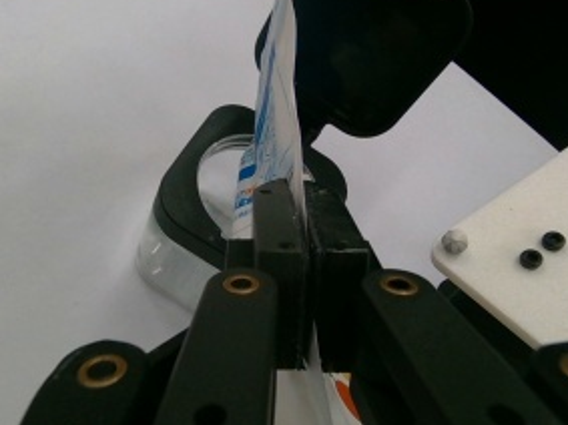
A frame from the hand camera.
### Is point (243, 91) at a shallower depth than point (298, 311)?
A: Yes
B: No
B

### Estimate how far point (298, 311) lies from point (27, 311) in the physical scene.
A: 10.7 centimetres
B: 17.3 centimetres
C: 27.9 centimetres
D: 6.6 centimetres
B

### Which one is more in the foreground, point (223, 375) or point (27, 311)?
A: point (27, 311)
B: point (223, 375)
B

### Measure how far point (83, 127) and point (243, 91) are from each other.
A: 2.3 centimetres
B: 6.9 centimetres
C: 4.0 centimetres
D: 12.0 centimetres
D

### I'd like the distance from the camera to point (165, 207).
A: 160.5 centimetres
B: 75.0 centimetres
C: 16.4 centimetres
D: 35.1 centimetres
C

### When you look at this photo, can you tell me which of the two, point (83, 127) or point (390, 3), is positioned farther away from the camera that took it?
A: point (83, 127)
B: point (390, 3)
A

